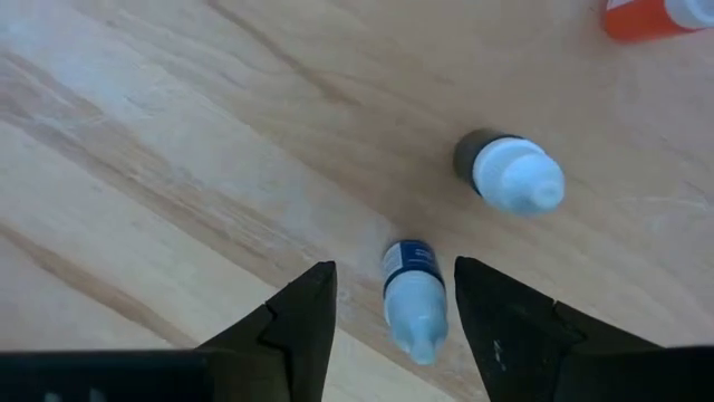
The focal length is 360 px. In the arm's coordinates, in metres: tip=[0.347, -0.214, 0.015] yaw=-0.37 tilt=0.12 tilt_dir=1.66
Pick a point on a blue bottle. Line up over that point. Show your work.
Blue bottle: pixel (414, 298)
Where the gripper would land: (393, 268)
Offset right in the picture ~ 0.006 m
Offset up in the picture ~ -0.001 m
Picture right, in the arm's axes = (cos(yaw), sin(yaw)) = (cos(-0.37), sin(-0.37)) = (0.932, -0.362)
Picture up, in the arm's axes = (-sin(yaw), cos(yaw)) = (0.362, 0.932)
Move = offset right * picture right + offset up * picture up = 0.006 * (0.932, -0.362) + (-0.001) * (0.362, 0.932) = (0.005, -0.003) m
Goal = tip + move = (0.347, -0.214) + (0.005, -0.003) = (0.352, -0.217) m
Distance to move = sqrt(0.005**2 + (-0.003)**2) = 0.006 m
Already lined up (within 0.02 m)? 0.006 < 0.02, so yes
